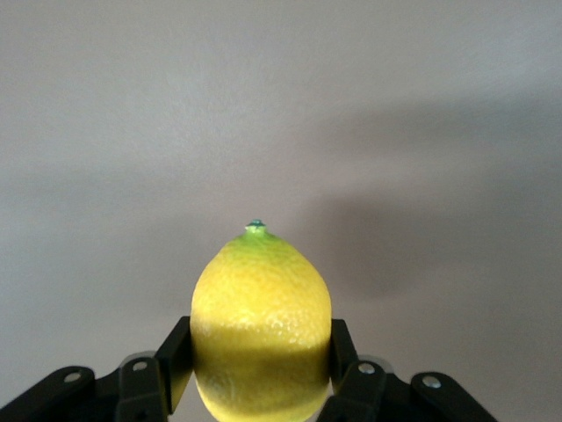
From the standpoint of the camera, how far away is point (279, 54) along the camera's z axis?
0.782 ft

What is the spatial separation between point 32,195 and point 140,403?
269 millimetres

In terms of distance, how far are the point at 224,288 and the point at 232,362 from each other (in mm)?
26

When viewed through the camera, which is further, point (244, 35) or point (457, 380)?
point (457, 380)

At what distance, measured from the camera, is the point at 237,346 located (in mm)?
118

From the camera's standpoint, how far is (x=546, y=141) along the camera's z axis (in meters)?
0.24

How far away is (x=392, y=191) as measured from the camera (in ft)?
0.84

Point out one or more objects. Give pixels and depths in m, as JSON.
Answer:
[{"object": "lemon", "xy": [261, 326], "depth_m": 0.118}]

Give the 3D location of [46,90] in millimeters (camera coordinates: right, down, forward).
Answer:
(-184, -97, 261)

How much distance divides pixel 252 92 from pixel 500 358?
294mm

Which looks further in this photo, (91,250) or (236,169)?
(91,250)

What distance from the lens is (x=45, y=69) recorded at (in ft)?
0.84

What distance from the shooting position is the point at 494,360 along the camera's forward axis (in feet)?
0.93

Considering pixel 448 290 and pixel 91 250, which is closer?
pixel 448 290

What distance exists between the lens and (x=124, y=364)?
11.8 centimetres

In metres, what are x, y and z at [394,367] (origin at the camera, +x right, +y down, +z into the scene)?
(0.096, 0.133, 0.294)

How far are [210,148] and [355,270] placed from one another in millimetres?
149

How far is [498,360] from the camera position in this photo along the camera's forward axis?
11.11 inches
